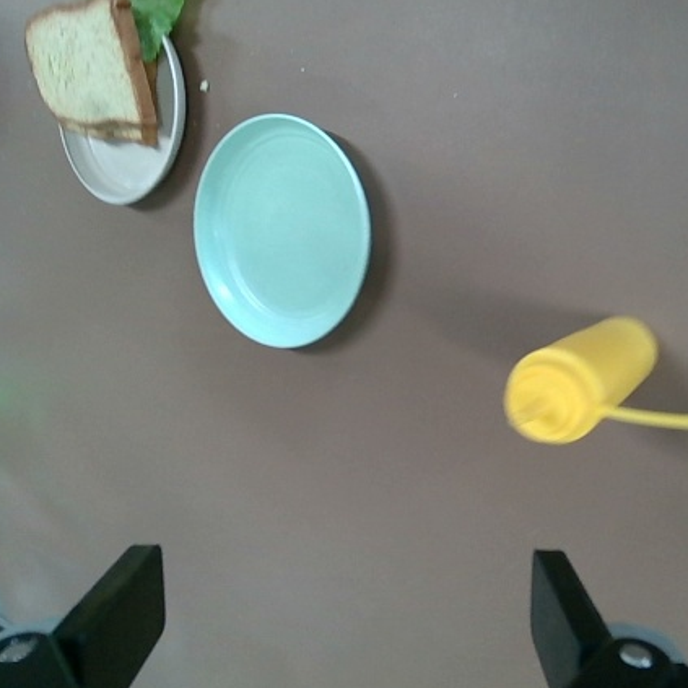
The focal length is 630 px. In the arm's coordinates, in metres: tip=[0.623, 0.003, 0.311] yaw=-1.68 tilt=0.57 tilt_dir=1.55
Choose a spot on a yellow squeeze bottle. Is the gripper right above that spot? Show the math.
Yellow squeeze bottle: at (570, 384)
Spot straight below the gripper: (552, 412)
Offset right in the picture ~ 0.008 m
Offset up in the picture ~ 0.014 m
Picture right, in the arm's axes = (cos(yaw), sin(yaw)) = (cos(-1.68), sin(-1.68)) = (-0.109, -0.994)
Picture up, in the arm's axes = (-sin(yaw), cos(yaw)) = (0.994, -0.109)
Move = offset right * picture right + offset up * picture up = 0.008 * (-0.109, -0.994) + 0.014 * (0.994, -0.109) = (0.013, -0.009) m
New position = tip + move = (0.623, 0.003) + (0.013, -0.009) = (0.636, -0.006) m
Length of the move = sqrt(0.013**2 + (-0.009)**2) = 0.016 m
Lined up (within 0.02 m)? 0.016 < 0.02, so yes
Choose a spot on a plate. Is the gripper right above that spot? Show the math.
Plate: at (283, 230)
Spot straight below the gripper: (552, 412)
Offset right in the picture ~ -0.293 m
Offset up in the picture ~ 0.087 m
Picture right, in the arm's axes = (cos(yaw), sin(yaw)) = (cos(-1.68), sin(-1.68)) = (-0.109, -0.994)
Picture up, in the arm's axes = (-sin(yaw), cos(yaw)) = (0.994, -0.109)
Move = offset right * picture right + offset up * picture up = -0.293 * (-0.109, -0.994) + 0.087 * (0.994, -0.109) = (0.118, 0.282) m
New position = tip + move = (0.623, 0.003) + (0.118, 0.282) = (0.741, 0.285) m
Length of the move = sqrt(0.118**2 + 0.282**2) = 0.306 m
Lined up (within 0.02 m)? 0.306 >= 0.02, so no
